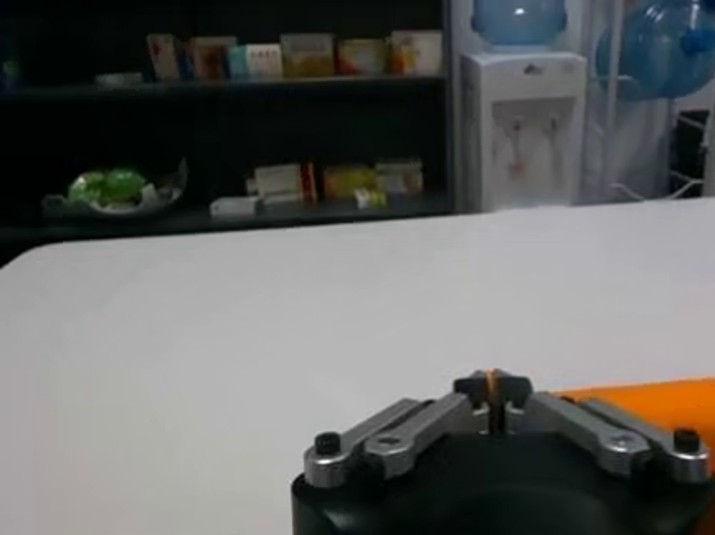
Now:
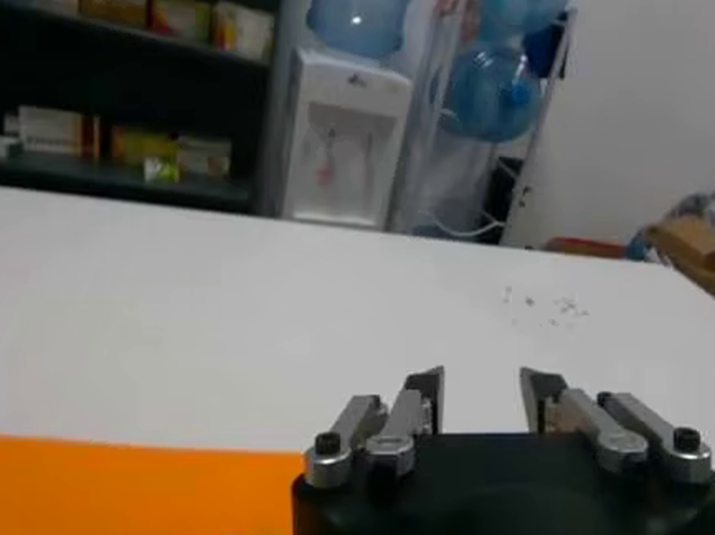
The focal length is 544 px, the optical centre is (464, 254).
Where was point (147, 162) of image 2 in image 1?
[357, 193]
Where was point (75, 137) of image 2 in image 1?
[297, 185]
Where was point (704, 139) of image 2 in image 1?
out of view
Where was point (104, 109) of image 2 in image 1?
[315, 155]
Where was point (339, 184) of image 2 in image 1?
[529, 175]
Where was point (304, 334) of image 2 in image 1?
[629, 305]
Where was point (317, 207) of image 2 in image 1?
[512, 202]
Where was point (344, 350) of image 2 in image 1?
[675, 314]
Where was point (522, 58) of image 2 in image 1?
out of view
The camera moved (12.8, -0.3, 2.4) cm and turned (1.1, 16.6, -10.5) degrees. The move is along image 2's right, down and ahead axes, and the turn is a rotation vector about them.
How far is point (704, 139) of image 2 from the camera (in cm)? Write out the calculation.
In image 1: out of view, so can't triangulate
Depth ≈ 238.2 cm
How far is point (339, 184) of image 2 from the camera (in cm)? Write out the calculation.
In image 1: (529, 175)
Lens distortion: small
With the camera's turn undone = (529, 175) rotated by (-1.1, -16.6, 10.5) degrees = (384, 184)
Shift in x = 384 − 339 = 45 px
Pixels from centre = 384 − 464 = -80 px
Depth = (focal length × move right − pixels from centre × move ahead) ÷ shift = (544 × 12.8 − (-80) × 2.4) ÷ 45 = (6963.2 − (-192)) ÷ 45 = 7155.2 ÷ 45 = 159.0 cm
